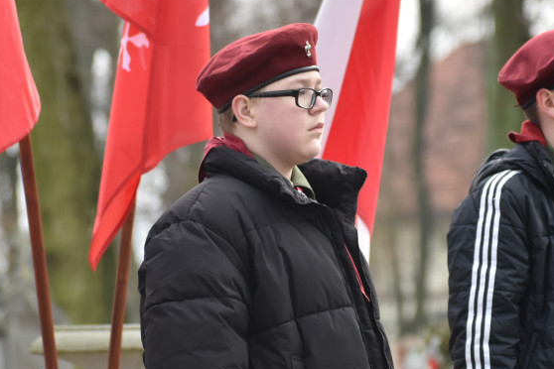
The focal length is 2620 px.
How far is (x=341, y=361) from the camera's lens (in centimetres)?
589

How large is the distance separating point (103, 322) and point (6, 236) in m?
33.0

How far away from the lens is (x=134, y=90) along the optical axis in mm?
9279

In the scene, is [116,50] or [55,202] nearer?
[55,202]

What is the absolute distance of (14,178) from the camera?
150 feet

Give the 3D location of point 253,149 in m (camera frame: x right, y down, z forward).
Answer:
(-0.06, -0.09, 6.33)

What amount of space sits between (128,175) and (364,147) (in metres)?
1.15

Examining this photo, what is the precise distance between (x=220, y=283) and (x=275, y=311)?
0.62ft

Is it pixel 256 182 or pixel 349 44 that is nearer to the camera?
pixel 256 182

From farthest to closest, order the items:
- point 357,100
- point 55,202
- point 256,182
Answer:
point 55,202, point 357,100, point 256,182

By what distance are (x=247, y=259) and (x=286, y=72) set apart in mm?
563

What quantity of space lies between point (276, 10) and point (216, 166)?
117ft

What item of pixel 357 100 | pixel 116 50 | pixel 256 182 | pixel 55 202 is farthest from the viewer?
pixel 116 50

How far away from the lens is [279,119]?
20.6ft

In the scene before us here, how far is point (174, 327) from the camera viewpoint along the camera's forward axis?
5631 millimetres

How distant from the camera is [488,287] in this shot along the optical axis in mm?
6772

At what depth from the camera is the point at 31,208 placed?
28.4 feet

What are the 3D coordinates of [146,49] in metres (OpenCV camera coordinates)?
(-0.46, -0.48, 9.33)

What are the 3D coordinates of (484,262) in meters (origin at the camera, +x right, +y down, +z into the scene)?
(0.54, 0.20, 6.85)

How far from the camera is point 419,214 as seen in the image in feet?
180

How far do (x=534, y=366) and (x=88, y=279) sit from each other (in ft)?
40.5

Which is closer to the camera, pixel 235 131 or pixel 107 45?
pixel 235 131

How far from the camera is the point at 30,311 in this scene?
37.8 metres
